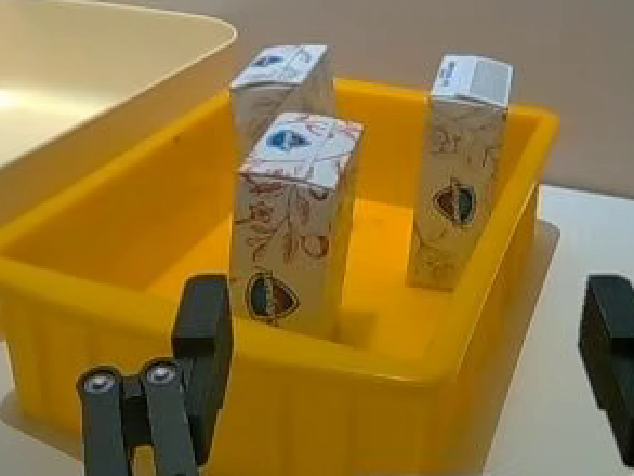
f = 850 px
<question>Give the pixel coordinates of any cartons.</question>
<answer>column 295, row 221</answer>
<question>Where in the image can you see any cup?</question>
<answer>The camera can't see the cup from here.</answer>
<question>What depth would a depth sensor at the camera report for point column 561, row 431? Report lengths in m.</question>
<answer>approx. 0.337 meters</answer>
